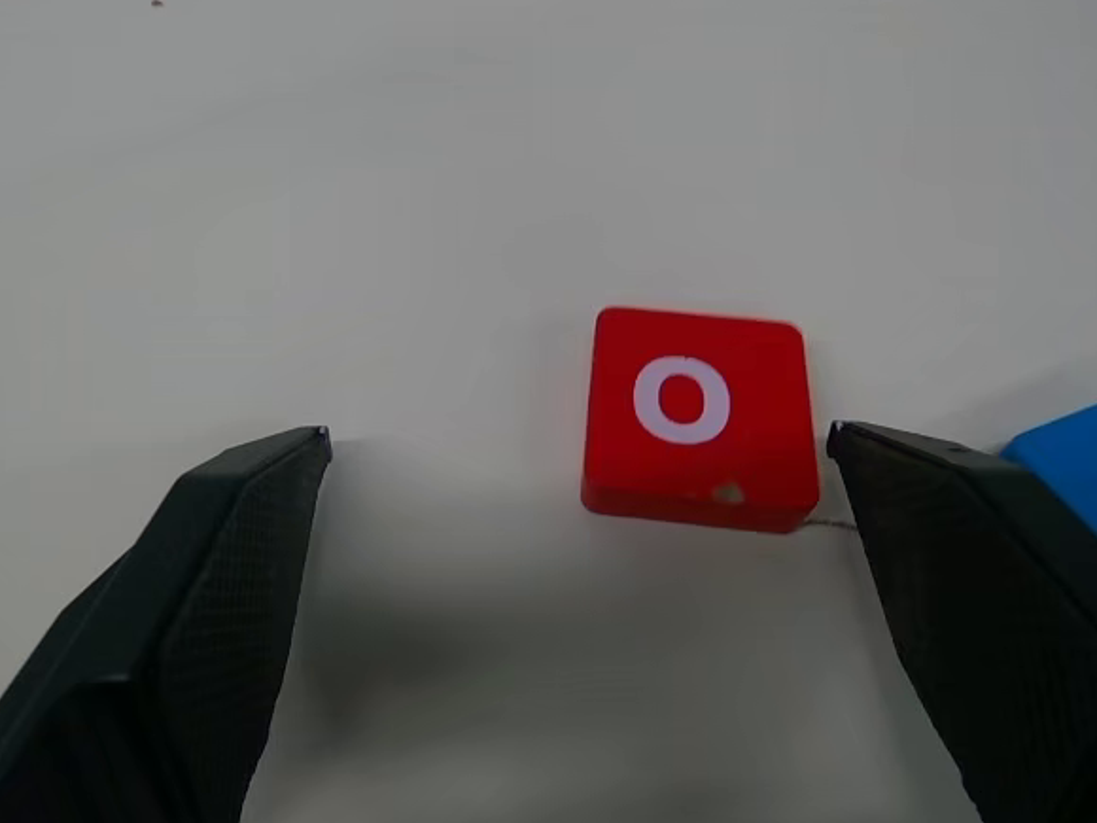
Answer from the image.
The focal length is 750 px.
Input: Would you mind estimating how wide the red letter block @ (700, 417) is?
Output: Approximately 3.1 cm
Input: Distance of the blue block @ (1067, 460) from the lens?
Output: Approximately 9.9 cm
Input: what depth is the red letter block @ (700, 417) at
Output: Approximately 10.4 cm
